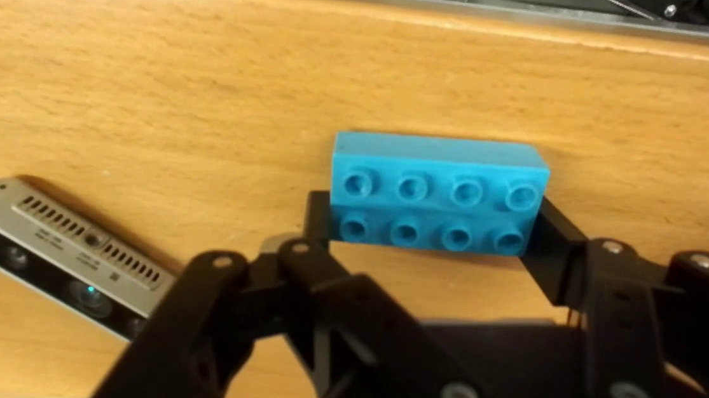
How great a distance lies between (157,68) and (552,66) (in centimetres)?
13.5

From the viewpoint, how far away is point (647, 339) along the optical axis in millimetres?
82

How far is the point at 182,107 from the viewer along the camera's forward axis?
0.170m

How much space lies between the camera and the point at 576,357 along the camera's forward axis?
0.283ft

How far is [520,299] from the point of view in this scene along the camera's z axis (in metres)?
0.197

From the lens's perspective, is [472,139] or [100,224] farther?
[100,224]

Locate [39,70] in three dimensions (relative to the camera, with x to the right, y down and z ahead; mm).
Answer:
(-115, -47, 167)

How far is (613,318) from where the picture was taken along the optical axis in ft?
0.291

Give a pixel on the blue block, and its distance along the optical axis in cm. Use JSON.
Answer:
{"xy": [438, 192], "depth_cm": 14.9}

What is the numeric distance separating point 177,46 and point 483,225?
0.120 meters

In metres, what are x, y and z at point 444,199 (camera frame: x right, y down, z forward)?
(0.028, 0.000, 0.149)

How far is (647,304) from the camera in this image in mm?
94

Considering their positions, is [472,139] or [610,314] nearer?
[610,314]

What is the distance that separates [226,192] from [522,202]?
11.1cm

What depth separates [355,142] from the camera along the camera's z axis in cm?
15.6

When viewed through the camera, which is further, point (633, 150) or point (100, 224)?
point (100, 224)

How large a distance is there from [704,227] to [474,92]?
4.06 inches

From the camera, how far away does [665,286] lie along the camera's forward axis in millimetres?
115
